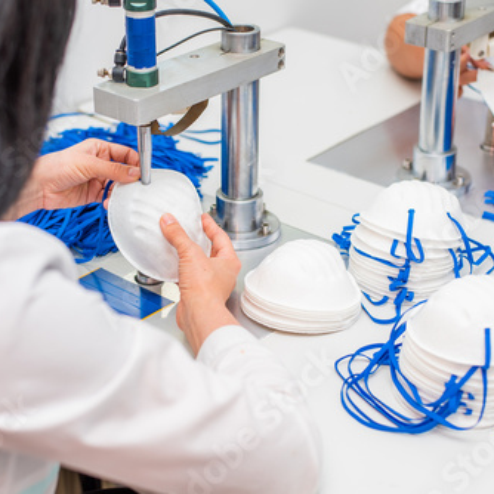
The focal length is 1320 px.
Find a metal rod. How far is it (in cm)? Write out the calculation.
Position in the image: (438, 101)
Edges: (434, 151), (442, 52)
Size in the image = √((442 - 434)² + (151 - 52)²) = 99 px
Real size ≈ 14.0 cm
Distance = focal length × real size / size in the image = 1320 × 14.0 / 99 = 186.7 cm
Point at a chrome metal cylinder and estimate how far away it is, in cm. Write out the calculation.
Position in the image: (240, 142)
Edges: (238, 198), (241, 86)
Size in the image = √((241 - 238)² + (198 - 86)²) = 112 px
Real size ≈ 14.5 cm
Distance = focal length × real size / size in the image = 1320 × 14.5 / 112 = 170.9 cm
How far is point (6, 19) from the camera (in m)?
1.176
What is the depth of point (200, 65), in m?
1.593
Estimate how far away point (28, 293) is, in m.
1.179
